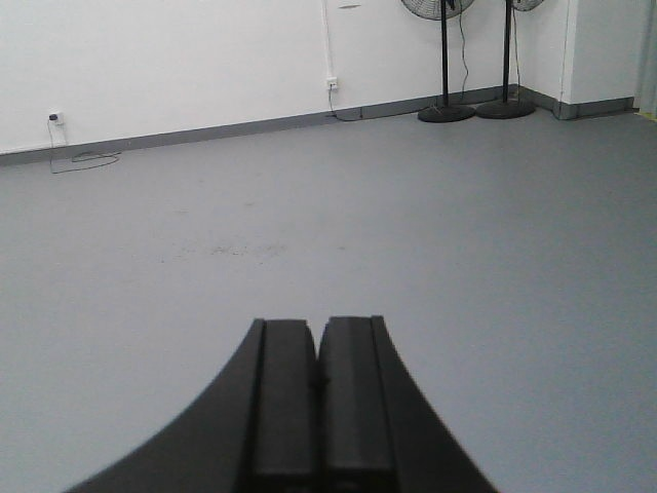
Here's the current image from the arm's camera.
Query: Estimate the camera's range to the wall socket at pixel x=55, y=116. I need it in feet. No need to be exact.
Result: 11 feet.
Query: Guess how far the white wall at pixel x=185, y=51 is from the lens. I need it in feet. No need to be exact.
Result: 11 feet.
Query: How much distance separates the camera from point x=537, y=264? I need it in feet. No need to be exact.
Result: 6 feet.
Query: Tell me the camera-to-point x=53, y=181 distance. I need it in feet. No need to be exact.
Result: 11 feet.
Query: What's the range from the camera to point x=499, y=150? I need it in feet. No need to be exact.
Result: 9 feet.
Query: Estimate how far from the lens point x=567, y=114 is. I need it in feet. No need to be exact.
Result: 10 feet.
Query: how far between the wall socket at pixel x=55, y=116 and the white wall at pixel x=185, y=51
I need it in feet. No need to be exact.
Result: 3 feet.
